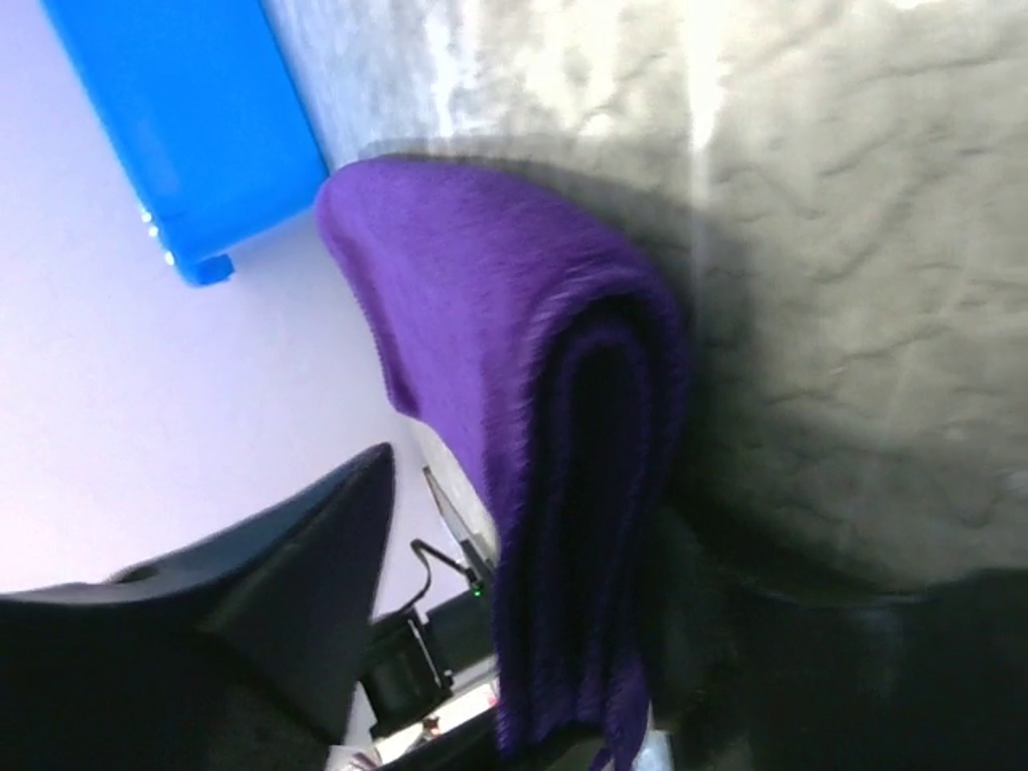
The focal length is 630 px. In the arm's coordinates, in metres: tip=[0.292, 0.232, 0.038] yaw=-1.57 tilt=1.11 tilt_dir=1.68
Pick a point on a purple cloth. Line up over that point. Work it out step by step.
Purple cloth: at (530, 336)
Going straight down, the gripper lands at: (602, 418)
Offset right in the picture ≈ 0.016 m, after correcting for the viewing angle (in raw pixels, the point is left of the landing spot)
Offset up in the picture ≈ 0.065 m
Picture right, in the arm's axes = (cos(yaw), sin(yaw)) = (cos(-1.57), sin(-1.57)) = (0.001, -1.000)
Picture up, in the arm's axes = (-sin(yaw), cos(yaw)) = (1.000, 0.001)
Move = offset right · picture right + offset up · picture up = 0.016 · (0.001, -1.000) + 0.065 · (1.000, 0.001) = (0.065, -0.016) m
New position = tip + move = (0.292, 0.232) + (0.065, -0.016) = (0.357, 0.216) m
Distance to move = √(0.065² + (-0.016)²) = 0.067 m
Lined up before the move (within 0.02 m)? 0.067 ≥ 0.02, so no
